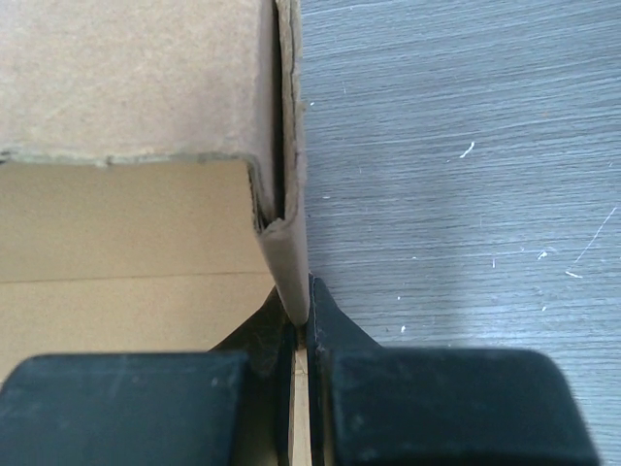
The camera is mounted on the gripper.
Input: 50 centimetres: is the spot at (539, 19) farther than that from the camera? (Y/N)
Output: N
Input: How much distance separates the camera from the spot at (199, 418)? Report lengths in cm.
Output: Its depth is about 3.5 centimetres.
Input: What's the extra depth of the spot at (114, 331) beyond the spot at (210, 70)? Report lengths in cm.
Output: About 16.4 centimetres.
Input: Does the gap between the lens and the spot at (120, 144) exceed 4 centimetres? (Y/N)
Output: Y
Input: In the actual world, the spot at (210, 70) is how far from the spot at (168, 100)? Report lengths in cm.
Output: I'd say 1.0 centimetres.
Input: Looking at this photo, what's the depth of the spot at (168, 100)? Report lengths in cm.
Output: 6.9 centimetres from the camera.
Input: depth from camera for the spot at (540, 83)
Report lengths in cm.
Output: Estimated at 22.1 centimetres.
